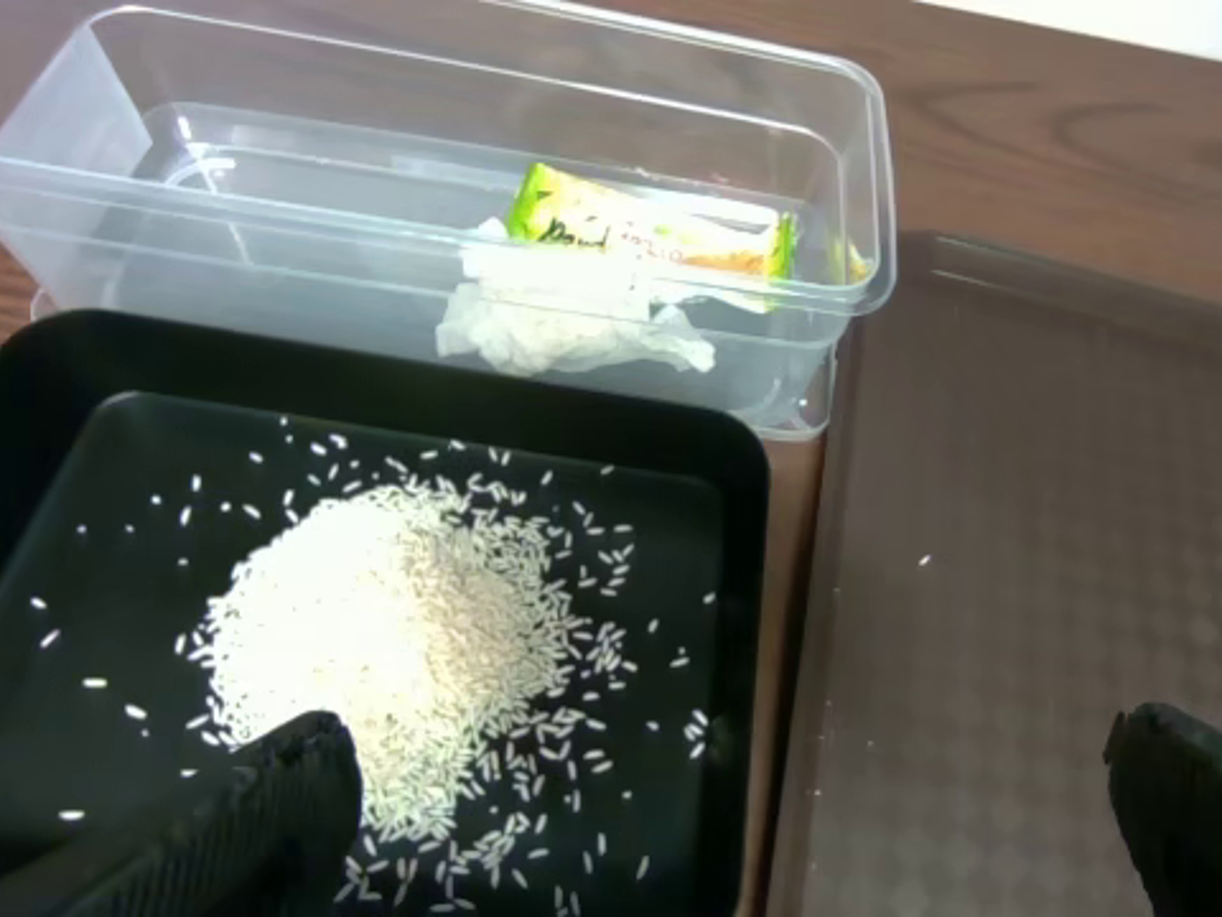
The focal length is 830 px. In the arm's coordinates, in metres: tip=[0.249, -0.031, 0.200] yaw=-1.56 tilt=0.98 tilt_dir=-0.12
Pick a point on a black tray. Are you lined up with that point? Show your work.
Black tray: at (126, 403)
Where the gripper would land, going straight down: (603, 864)
Gap right in the picture ≈ -0.198 m
Gap up in the picture ≈ 0.157 m
Picture right, in the arm's axes = (cos(yaw), sin(yaw)) = (cos(-1.56), sin(-1.56)) = (0.011, -1.000)
Picture up, in the arm's axes = (-sin(yaw), cos(yaw)) = (1.000, 0.011)
Move = gap right * picture right + gap up * picture up = -0.198 * (0.011, -1.000) + 0.157 * (1.000, 0.011) = (0.155, 0.200) m
Goal = tip + move = (0.249, -0.031) + (0.155, 0.200) = (0.404, 0.169) m
Length of the move = sqrt(0.155^2 + 0.200^2) = 0.253 m
Lined up (within 0.02 m)? 0.253 >= 0.02, so no
